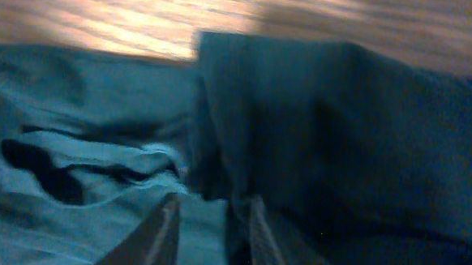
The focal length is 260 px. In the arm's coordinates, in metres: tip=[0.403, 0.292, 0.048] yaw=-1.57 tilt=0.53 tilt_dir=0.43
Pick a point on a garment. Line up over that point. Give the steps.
Garment: pixel (308, 124)
Going straight down, the gripper lands at: (236, 187)
Gap right in the image ≈ 0.037 m
Gap up in the image ≈ 0.034 m
Image right, in the arm's axes = (cos(yaw), sin(yaw)) = (cos(-1.57), sin(-1.57)) = (0.001, -1.000)
Image up, in the arm's axes = (-sin(yaw), cos(yaw)) = (1.000, 0.001)
Move = gap right × image right + gap up × image up = 0.037 × (0.001, -1.000) + 0.034 × (1.000, 0.001) = (0.034, -0.037) m
New position = tip + move = (0.403, 0.292) + (0.034, -0.037) = (0.437, 0.255) m
Length of the move = √(0.034² + (-0.037)²) = 0.050 m
Already lined up (within 0.02 m)? 0.050 ≥ 0.02, so no
